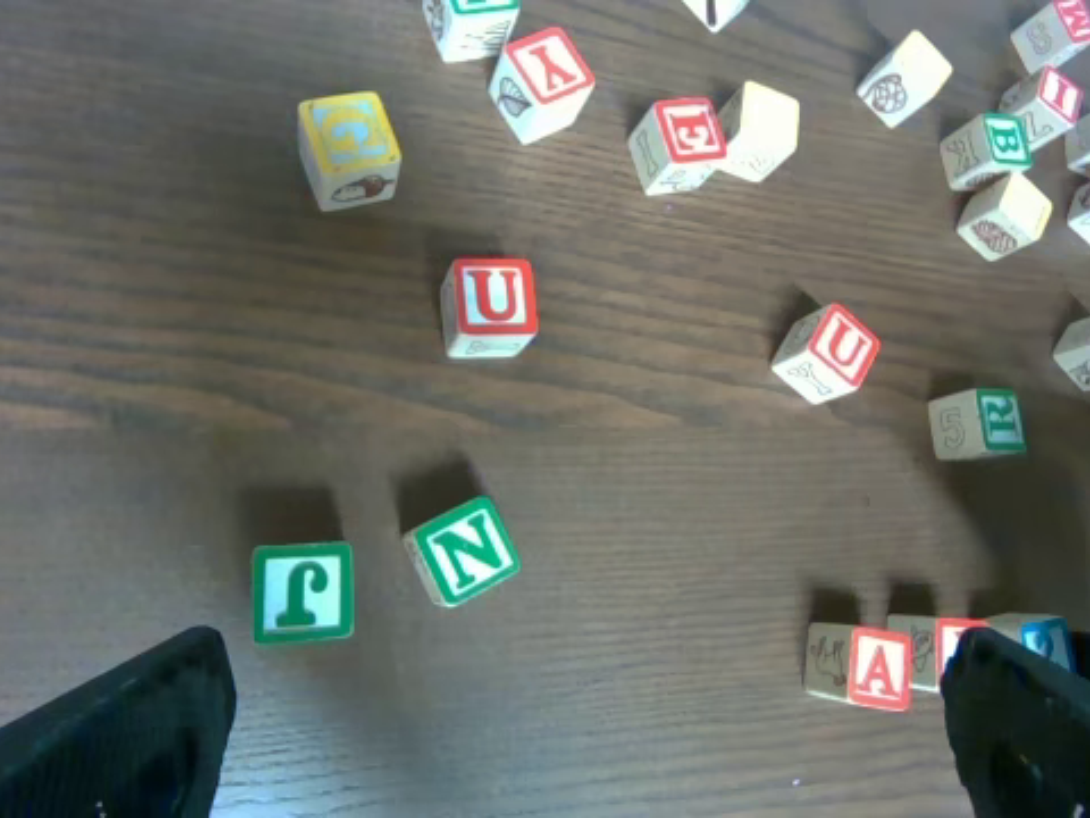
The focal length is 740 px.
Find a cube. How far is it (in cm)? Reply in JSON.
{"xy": [346, 135], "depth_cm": 27.0}
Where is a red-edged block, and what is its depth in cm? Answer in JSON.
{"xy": [882, 648], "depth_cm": 30.0}
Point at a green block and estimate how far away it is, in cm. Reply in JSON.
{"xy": [464, 548], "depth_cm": 25.2}
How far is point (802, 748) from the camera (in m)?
0.313
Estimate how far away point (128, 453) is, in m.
0.252
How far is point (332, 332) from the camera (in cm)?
28.3
